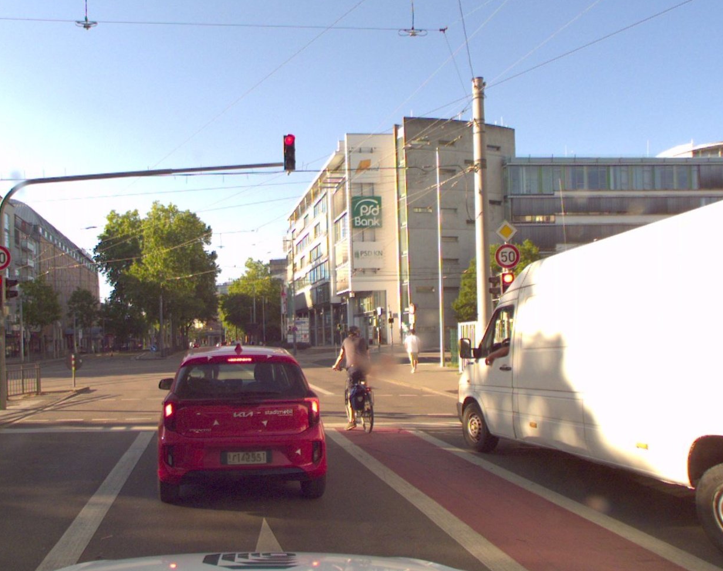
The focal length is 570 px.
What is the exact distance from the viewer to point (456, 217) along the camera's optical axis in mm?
67279

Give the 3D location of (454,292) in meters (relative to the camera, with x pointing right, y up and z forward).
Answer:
(9.45, -0.91, 66.29)

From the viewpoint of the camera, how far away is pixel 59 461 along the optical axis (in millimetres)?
6599

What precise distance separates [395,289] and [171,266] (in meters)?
26.2

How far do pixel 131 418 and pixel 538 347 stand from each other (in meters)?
7.70

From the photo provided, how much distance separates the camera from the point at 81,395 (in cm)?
1529

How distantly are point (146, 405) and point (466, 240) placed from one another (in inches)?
2272

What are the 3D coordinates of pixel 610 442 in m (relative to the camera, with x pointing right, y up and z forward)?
(2.18, -1.44, 5.66)

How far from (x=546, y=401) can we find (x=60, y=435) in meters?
7.10

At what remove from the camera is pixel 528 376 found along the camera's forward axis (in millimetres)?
6927

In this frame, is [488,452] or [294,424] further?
[488,452]

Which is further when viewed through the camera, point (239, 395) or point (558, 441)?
point (558, 441)

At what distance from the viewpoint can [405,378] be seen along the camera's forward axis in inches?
835

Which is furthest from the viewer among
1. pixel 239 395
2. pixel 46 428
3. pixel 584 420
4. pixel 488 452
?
pixel 46 428

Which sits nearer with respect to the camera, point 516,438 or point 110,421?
point 516,438

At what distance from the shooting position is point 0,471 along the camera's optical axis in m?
5.96

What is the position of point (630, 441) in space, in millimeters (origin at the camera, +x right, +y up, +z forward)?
(2225, -1344, 5377)

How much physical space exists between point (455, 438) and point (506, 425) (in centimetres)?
193

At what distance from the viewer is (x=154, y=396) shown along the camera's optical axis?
14878 millimetres

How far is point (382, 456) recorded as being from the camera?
24.5 ft

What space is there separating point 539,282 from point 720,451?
100 inches

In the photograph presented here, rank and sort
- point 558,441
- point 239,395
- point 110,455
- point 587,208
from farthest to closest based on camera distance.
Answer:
point 587,208, point 110,455, point 558,441, point 239,395

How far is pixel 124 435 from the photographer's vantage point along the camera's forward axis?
859cm
